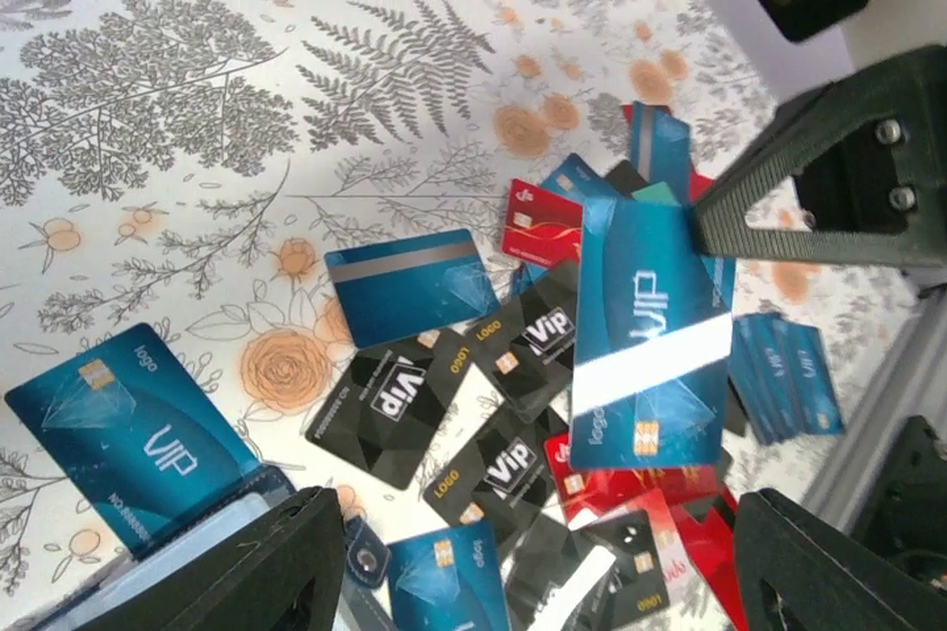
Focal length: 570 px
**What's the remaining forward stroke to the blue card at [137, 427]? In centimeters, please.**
11.4

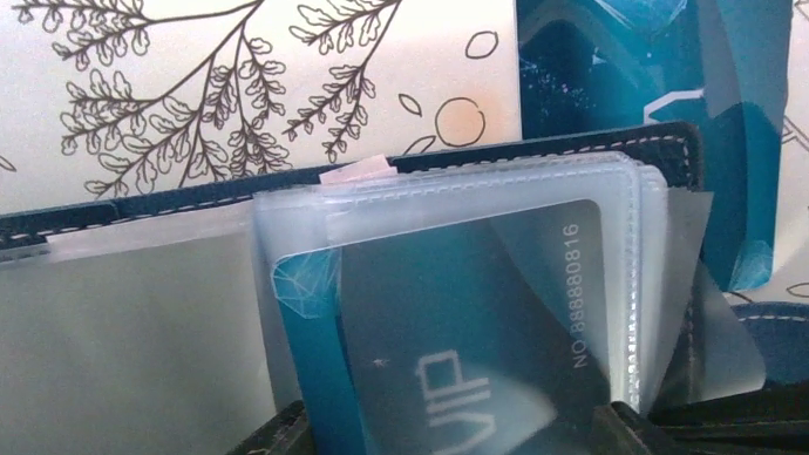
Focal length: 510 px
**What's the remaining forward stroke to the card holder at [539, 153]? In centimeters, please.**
2.0

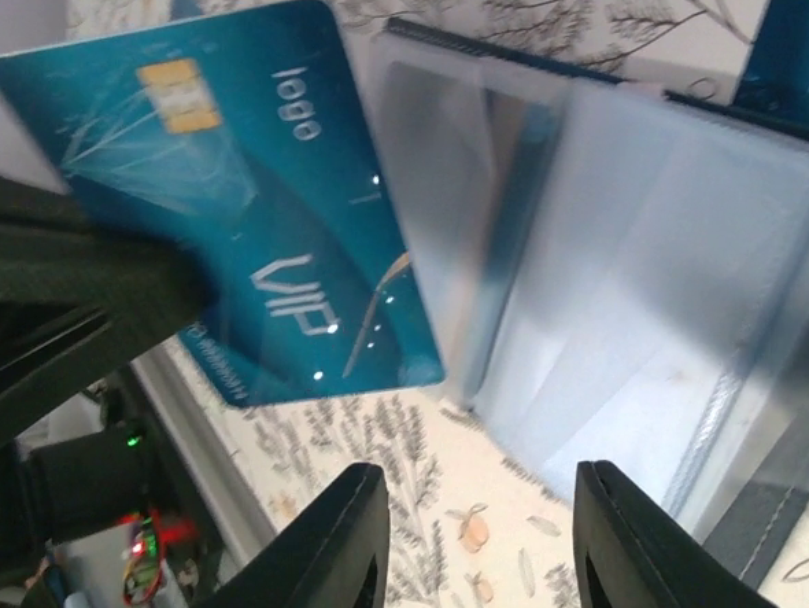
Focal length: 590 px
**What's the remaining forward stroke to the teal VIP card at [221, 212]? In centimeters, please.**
2.5

